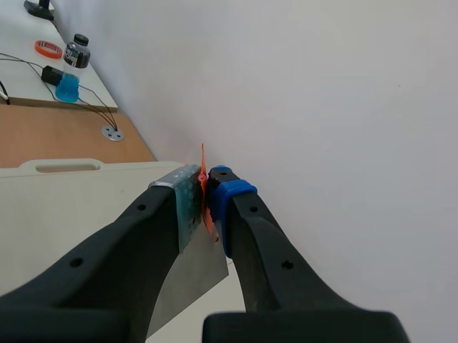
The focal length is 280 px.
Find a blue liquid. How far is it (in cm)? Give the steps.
Pixel: (67, 87)
Edge pixels: (64, 100), (72, 75)
Size in pixels = √((72 - 64)² + (100 - 75)²) = 26 px
Physical size ≈ 9.0 cm
Distance from the camera = focal length × physical size / size in pixels = 280 × 9.0 / 26 = 96.9 cm
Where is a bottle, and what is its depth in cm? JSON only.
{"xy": [76, 55], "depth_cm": 83.3}
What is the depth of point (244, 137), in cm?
73.2
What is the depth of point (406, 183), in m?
0.516
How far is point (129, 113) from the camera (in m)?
1.048
